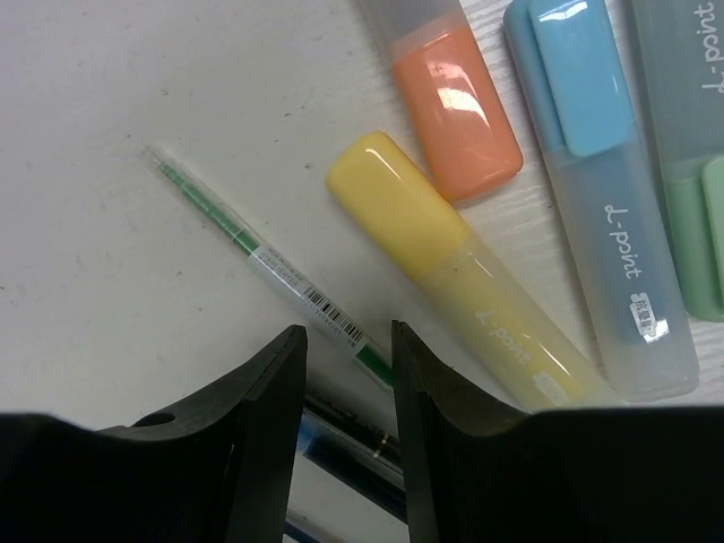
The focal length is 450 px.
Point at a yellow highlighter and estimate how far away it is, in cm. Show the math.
Pixel: (380, 187)
Opposite edges: (442, 313), (499, 262)
Size in the image = √((499 − 442)² + (313 − 262)²) = 76 px
Physical size ≈ 2.2 cm
Depth = focal length × physical size ÷ size in the image = 450 × 2.2 ÷ 76 = 13.0 cm
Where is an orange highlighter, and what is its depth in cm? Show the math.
Pixel: (425, 39)
Opposite edges: (406, 103), (487, 69)
Size in the image = √((487 − 406)² + (103 − 69)²) = 88 px
Physical size ≈ 2.2 cm
Depth = focal length × physical size ÷ size in the image = 450 × 2.2 ÷ 88 = 11.3 cm
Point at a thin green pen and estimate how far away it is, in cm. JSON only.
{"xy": [269, 265], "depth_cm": 15.5}
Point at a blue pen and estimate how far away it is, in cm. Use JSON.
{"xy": [561, 40], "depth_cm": 10.8}
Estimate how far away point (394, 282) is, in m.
0.15
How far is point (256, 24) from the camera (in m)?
0.14
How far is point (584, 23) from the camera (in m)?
0.11
